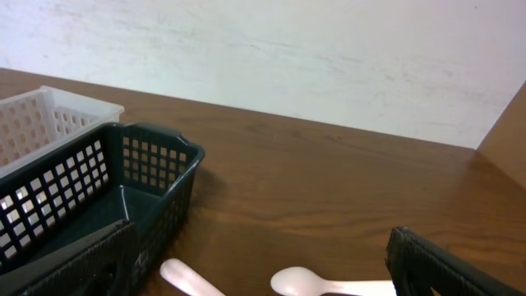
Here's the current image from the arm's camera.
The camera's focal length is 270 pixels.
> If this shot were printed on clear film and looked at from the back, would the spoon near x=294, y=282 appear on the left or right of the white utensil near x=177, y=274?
Left
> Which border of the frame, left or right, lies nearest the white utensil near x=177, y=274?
Left
